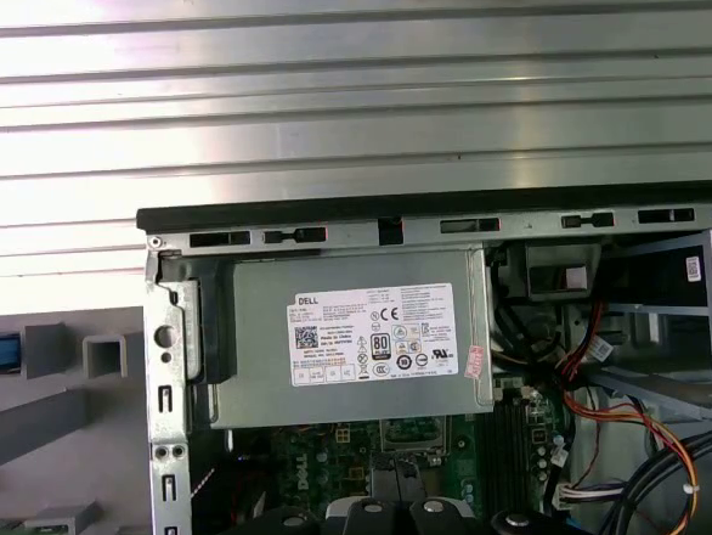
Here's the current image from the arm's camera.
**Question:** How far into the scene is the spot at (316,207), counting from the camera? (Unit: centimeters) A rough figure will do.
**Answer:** 21 centimeters

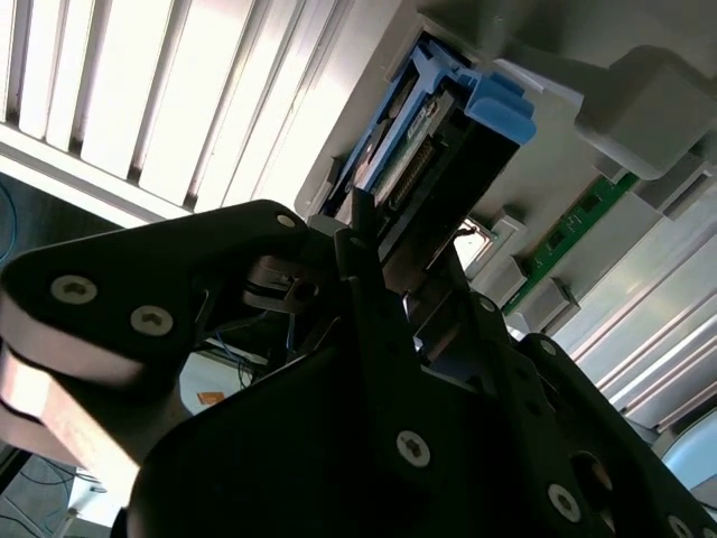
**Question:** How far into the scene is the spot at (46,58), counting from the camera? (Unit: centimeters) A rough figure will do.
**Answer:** 26 centimeters

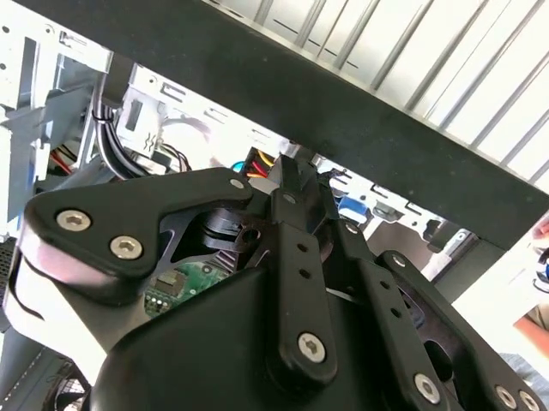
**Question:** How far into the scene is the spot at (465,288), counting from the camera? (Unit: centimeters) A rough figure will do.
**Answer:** 20 centimeters

